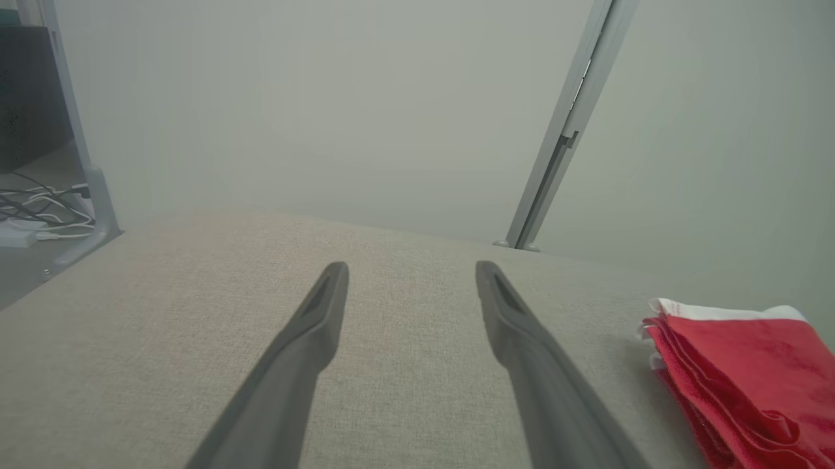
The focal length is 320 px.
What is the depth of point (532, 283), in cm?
34.6
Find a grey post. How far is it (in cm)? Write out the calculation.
Location: (556, 128)
Edges: (552, 116), (585, 130)
Size in pixels = √((585 − 552)² + (130 − 116)²) = 36 px
Real size ≈ 6.7 cm
Distance from the camera = focal length × real size / size in pixels = 320 × 6.7 / 36 = 59.6 cm
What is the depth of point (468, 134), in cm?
59.9
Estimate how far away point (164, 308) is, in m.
0.235
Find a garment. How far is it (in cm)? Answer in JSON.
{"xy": [750, 371], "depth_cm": 20.5}
